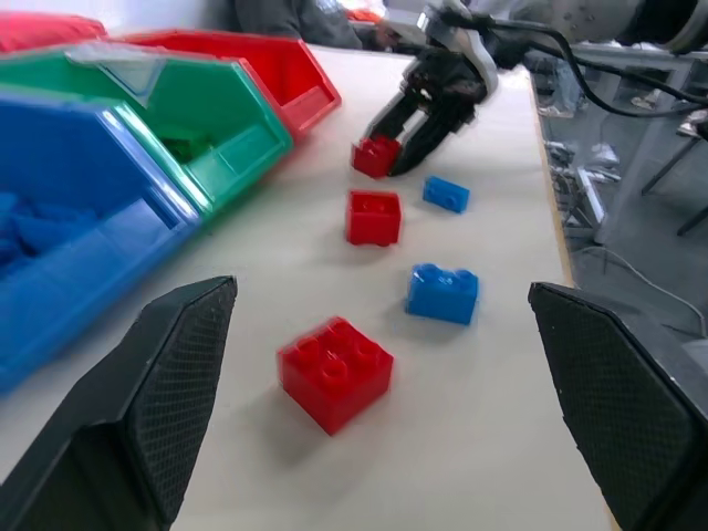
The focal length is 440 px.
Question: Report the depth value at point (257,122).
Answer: 302mm

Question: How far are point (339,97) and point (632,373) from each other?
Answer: 385mm

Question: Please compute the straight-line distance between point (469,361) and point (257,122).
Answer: 215mm

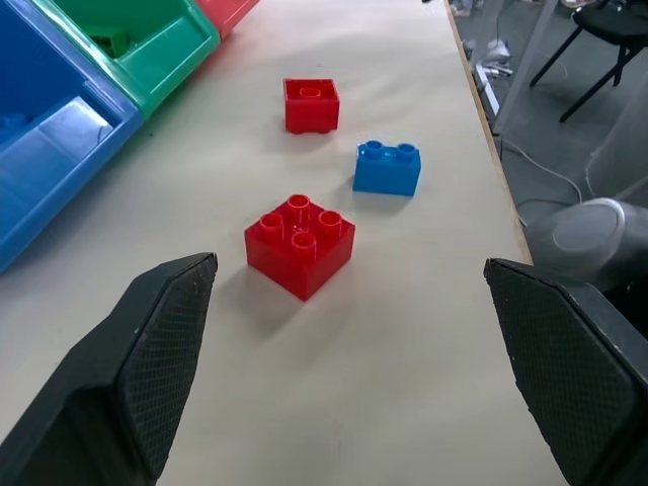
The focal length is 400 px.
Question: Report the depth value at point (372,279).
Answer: 166mm

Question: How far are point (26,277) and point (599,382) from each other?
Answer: 188mm

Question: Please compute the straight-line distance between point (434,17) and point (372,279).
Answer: 379mm

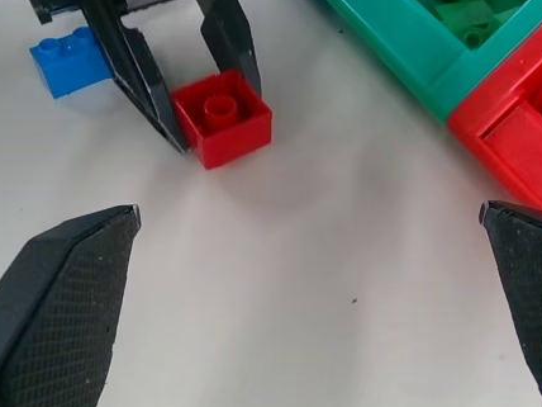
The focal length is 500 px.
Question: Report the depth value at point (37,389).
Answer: 63mm

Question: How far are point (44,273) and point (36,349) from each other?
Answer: 11mm

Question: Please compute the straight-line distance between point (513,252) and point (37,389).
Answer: 79mm

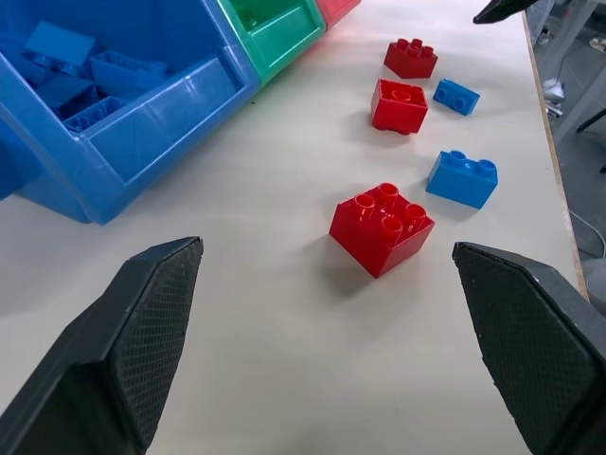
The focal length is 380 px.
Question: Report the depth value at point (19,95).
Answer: 110mm

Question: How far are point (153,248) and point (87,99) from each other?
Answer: 162mm

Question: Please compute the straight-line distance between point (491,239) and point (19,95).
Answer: 204mm

